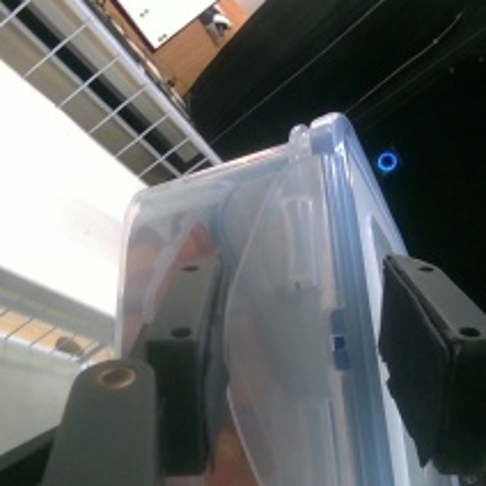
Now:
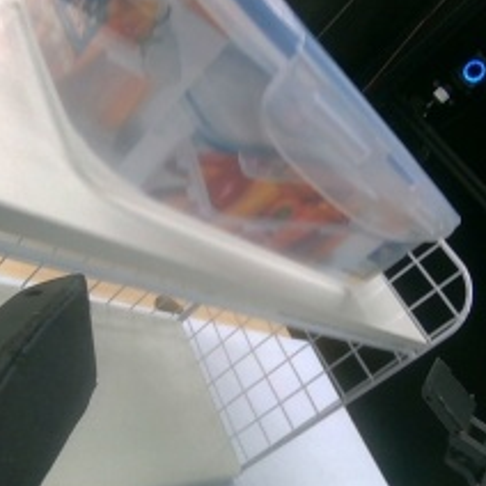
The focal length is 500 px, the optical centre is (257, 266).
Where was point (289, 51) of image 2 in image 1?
moved
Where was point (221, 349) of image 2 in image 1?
hidden
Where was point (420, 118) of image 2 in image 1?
hidden
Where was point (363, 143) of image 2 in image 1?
moved
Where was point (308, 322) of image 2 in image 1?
hidden
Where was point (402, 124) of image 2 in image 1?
hidden
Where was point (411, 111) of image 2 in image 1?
hidden
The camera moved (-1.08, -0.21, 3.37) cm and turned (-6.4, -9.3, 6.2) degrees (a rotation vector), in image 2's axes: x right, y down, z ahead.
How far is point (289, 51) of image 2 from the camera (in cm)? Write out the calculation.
Match in image 1: it moved, so can't triangulate
Depth ≈ 12.1 cm
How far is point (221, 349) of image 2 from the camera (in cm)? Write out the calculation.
Match in image 1: hidden, so can't triangulate
Depth ≈ 50.3 cm
